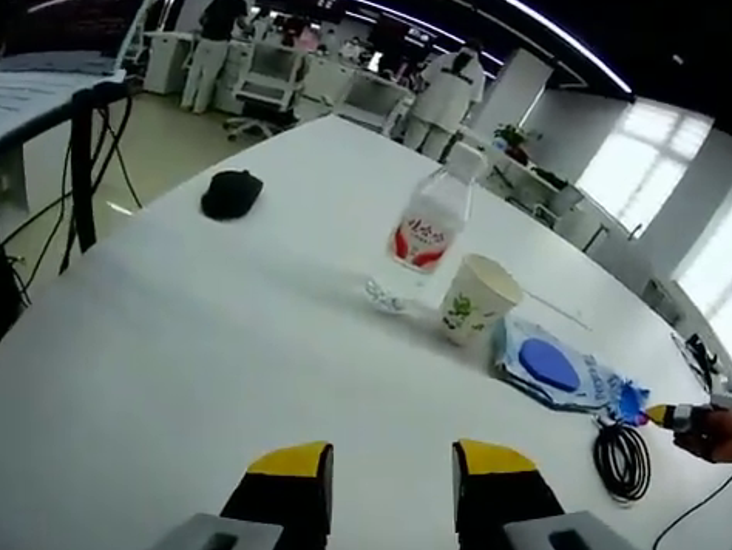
**Swinging the camera right or left: which one points it more at the paper cup?
a. left
b. right**
b

**Could the gripper sweep through the whole left half of the photo and hit the black mouse?
a. yes
b. no**
a

**Taking x to grow rightward, would the offset dx = x_object - x_centre for the black mouse be positive or negative?
a. positive
b. negative**
b

**Which way must the camera pan, right or left, for the paper cup to arrive at the middle of the frame?
a. right
b. left**
a

